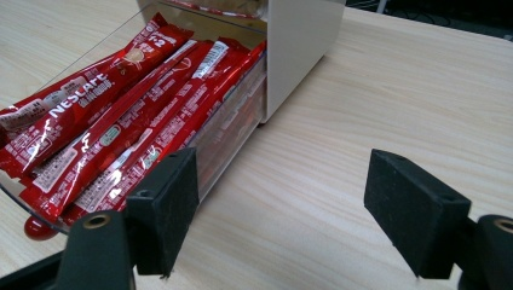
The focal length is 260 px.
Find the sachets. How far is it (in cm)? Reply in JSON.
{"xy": [115, 132], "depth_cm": 14.5}
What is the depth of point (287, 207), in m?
0.192
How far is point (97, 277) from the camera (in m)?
0.046
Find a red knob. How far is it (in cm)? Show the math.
Position in the image: (38, 228)
Opposite edges: (26, 224), (49, 238)
Span in the image = √((49 − 26)² + (238 − 224)²) = 27 px
Actual span ≈ 1.4 cm
Distance = focal length × actual span / span in the image = 260 × 1.4 / 27 = 13.5 cm
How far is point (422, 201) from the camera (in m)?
0.071
